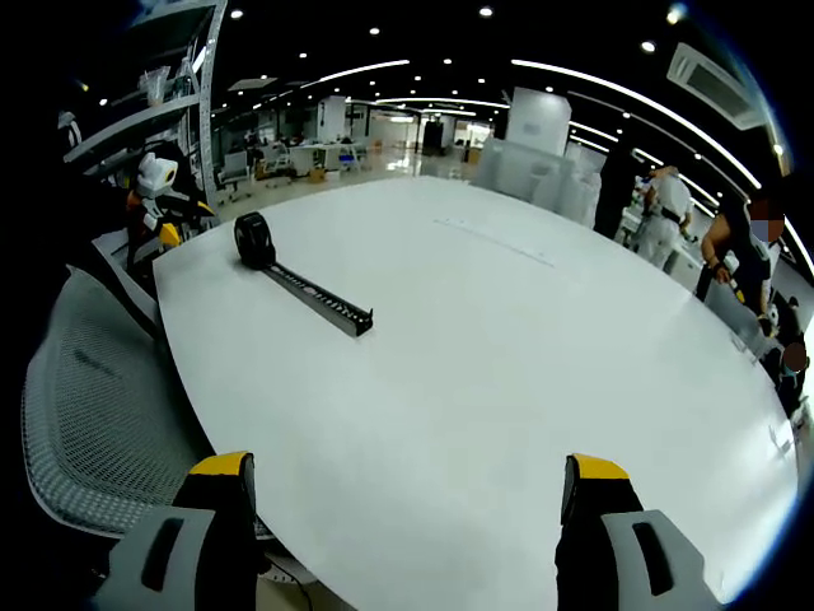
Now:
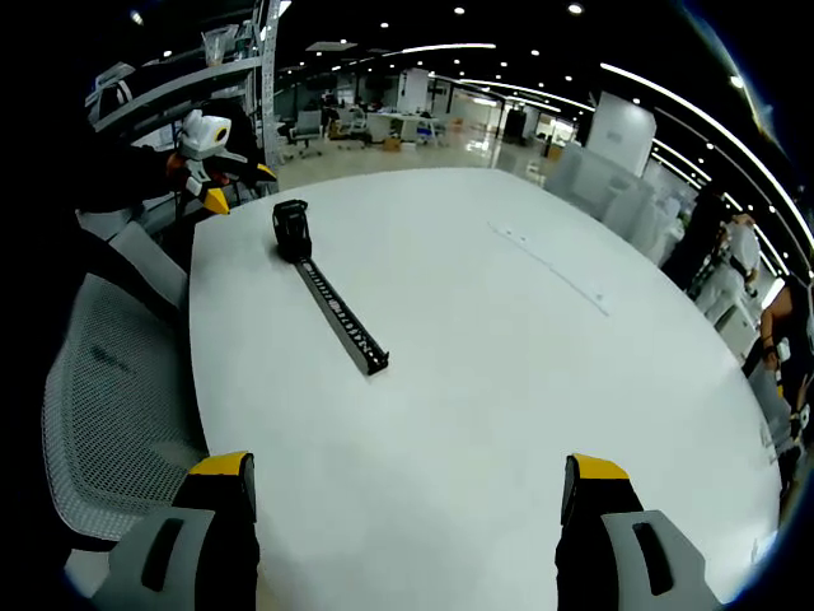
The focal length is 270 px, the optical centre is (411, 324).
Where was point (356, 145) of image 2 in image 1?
[283, 182]
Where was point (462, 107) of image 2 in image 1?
[380, 128]
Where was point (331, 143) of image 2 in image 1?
[258, 183]
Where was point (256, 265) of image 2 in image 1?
[223, 276]
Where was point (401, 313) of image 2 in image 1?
[371, 287]
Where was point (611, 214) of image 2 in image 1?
[538, 195]
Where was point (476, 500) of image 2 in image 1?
[493, 420]
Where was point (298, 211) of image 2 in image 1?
[260, 220]
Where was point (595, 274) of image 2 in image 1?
[533, 239]
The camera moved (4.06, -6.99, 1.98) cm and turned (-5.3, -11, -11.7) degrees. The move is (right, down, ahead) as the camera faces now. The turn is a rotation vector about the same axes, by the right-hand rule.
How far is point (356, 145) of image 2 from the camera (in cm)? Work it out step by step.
Match in image 1: (283, 182)
Lens distortion: too large to triangulate
Estimated depth ≈ 380.1 cm
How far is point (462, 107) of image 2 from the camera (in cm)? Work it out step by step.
Match in image 1: (380, 128)
Lens distortion: too large to triangulate
Estimated depth ≈ 421.4 cm
